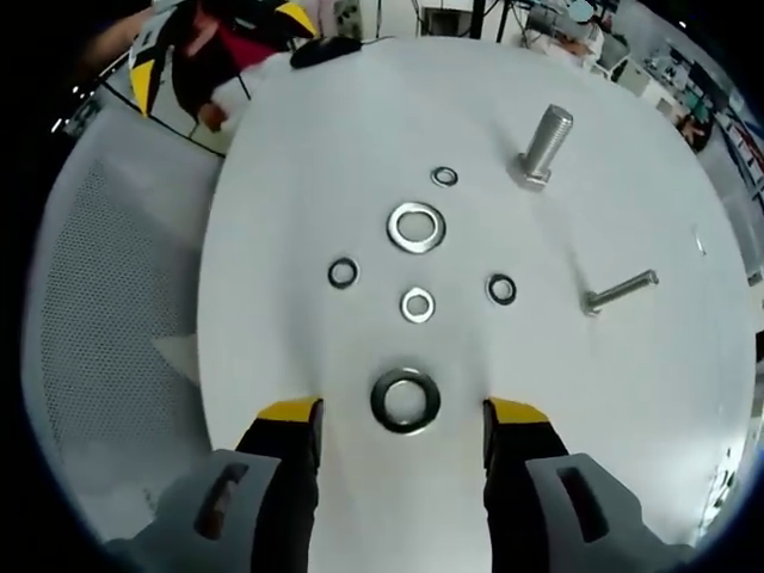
Q: Set the gripper width for the washer at pixel (418, 247): how wide is it? Tell me briefly.
A: 0.034 m wide.
Q: How far would I have to move to get from the washer at pixel (418, 247) to the large bolt at pixel (555, 125) in a straight line? Tell me briefly.
A: Somewhere around 0.115 m.
Q: Please report the distance between the lens and the large bolt at pixel (555, 125). Tell me briefly.
A: 0.100 m, roughly.
